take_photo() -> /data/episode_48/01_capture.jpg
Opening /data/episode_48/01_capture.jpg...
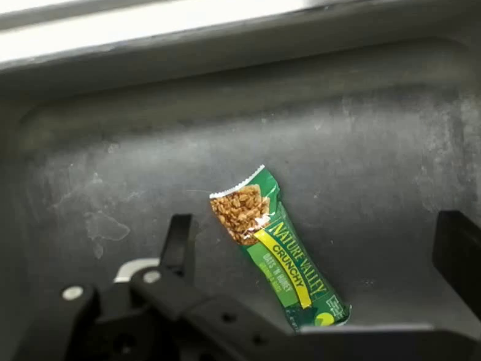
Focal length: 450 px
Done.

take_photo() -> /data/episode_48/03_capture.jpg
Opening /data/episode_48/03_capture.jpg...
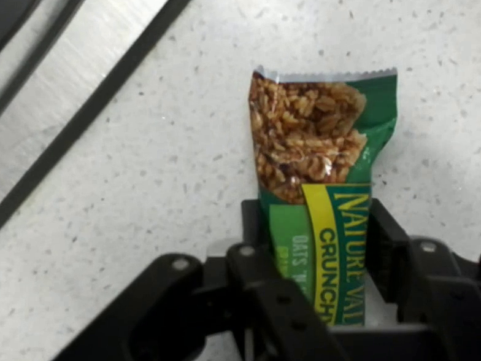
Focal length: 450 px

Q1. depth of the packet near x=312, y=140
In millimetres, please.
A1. 158 mm.

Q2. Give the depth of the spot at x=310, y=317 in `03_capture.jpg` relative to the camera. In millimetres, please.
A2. 90 mm.

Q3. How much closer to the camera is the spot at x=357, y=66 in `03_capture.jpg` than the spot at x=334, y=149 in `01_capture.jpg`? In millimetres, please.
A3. 158 mm.

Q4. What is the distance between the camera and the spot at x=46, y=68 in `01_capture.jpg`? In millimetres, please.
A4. 223 mm.

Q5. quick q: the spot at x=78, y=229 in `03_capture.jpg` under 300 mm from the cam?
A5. Yes.

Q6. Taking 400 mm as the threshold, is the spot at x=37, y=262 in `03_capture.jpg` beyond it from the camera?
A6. No.

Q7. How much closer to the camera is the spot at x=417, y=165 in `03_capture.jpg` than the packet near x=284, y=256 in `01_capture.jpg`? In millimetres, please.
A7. 145 mm.

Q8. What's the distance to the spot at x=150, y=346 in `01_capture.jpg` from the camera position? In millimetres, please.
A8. 108 mm.

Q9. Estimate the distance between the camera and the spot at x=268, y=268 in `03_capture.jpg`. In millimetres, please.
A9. 115 mm.

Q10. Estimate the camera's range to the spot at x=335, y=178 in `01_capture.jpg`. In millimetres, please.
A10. 337 mm.

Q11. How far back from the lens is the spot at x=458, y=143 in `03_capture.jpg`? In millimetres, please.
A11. 176 mm.

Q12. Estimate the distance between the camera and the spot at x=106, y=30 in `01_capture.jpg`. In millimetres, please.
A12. 209 mm.

